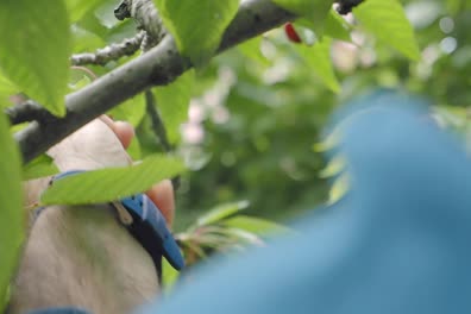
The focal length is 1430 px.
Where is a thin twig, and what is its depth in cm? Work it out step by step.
Pixel: (111, 51)
Edge pixels: (73, 64), (145, 35)
Apparent size = sqrt((145 - 73)**2 + (64 - 35)**2) = 78 px
Physical size ~ 5.8 cm
Distance = focal length * physical size / apparent size = 1430 * 5.8 / 78 = 106.3 cm
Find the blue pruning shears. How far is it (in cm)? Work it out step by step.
Pixel: (146, 225)
Edge pixels: (70, 170), (183, 259)
Apparent size = sqrt((183 - 70)**2 + (259 - 170)**2) = 144 px
Physical size ~ 10.4 cm
Distance = focal length * physical size / apparent size = 1430 * 10.4 / 144 = 103.3 cm
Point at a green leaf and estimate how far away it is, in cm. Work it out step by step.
Pixel: (112, 182)
Edge pixels: (42, 199), (182, 165)
Apparent size = sqrt((182 - 42)**2 + (199 - 165)**2) = 144 px
Physical size ~ 9.1 cm
Distance = focal length * physical size / apparent size = 1430 * 9.1 / 144 = 90.4 cm
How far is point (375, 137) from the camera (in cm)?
68.6
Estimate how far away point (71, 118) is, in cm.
85.3
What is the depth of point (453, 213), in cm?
68.4
